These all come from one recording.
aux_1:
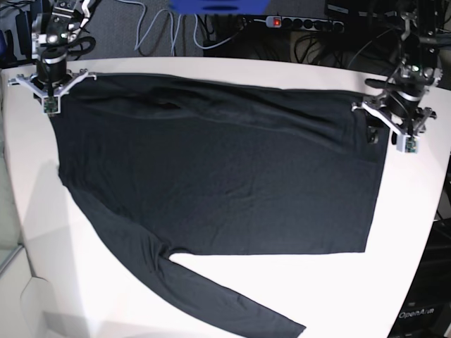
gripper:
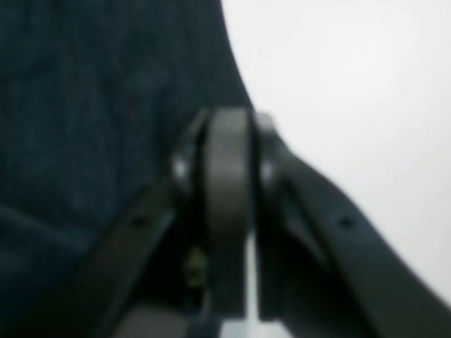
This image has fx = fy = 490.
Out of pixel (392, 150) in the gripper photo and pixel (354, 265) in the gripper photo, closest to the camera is pixel (354, 265) in the gripper photo.
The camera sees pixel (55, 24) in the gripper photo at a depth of 14.6 cm.
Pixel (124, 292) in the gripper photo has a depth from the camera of 6.8 cm.
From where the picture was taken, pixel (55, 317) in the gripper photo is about 6.3 cm away.
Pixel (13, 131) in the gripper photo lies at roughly 13.4 cm from the camera.
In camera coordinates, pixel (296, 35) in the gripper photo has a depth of 19.0 cm.
